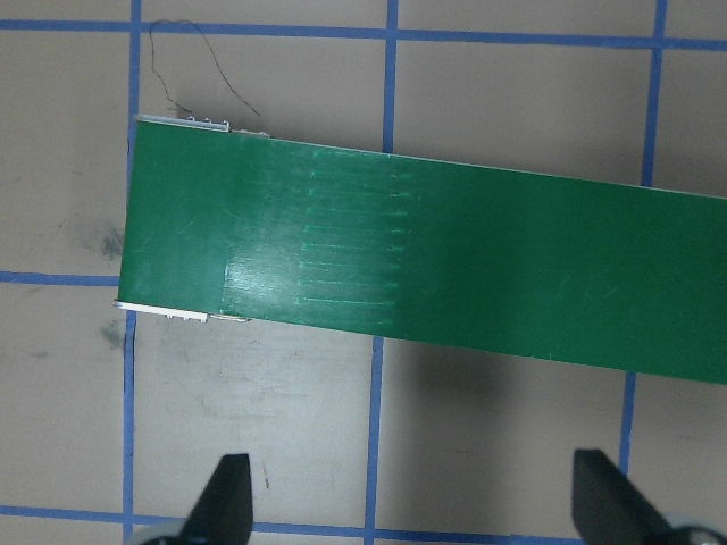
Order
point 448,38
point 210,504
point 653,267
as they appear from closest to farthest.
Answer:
point 210,504 → point 653,267 → point 448,38

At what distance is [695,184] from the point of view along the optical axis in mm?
489

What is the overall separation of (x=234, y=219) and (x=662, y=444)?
0.45 meters

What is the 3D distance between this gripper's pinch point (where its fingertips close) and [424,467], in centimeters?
37.6

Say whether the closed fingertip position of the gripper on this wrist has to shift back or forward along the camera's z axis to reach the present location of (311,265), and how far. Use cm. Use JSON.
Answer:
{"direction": "forward", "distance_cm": 27.0}

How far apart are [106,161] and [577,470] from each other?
1.640ft

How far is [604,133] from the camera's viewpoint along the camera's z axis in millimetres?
489

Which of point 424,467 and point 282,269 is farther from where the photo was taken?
point 424,467

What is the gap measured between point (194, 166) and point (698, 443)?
0.53 metres

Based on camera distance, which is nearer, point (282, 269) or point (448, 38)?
point (282, 269)

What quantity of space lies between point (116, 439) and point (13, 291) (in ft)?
0.58

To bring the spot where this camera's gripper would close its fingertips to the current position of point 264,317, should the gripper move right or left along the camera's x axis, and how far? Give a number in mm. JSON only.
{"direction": "left", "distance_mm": 98}

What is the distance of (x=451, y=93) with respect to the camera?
49.0cm

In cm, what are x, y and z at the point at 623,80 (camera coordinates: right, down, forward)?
(23.6, -17.8, 48.5)

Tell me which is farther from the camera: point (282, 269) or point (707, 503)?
point (707, 503)

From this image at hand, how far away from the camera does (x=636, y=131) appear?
0.49 meters

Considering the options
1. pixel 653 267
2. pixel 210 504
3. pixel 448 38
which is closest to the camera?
pixel 210 504

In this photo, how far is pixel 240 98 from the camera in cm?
49.6

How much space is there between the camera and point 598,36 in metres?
0.48

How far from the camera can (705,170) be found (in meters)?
0.49

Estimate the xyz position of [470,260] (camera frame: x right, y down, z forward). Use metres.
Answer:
(0.084, -0.009, 0.429)

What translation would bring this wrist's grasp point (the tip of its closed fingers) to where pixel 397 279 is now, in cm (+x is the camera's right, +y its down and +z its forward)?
(1.2, -5.2, 27.0)

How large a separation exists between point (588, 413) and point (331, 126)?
36.8 centimetres

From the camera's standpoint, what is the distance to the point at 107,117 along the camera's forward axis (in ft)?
1.64

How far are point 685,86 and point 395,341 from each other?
35.8 cm

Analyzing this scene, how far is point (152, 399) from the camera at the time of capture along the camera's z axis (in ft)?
1.69

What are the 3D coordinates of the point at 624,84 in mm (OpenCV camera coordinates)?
(237, -173, 486)
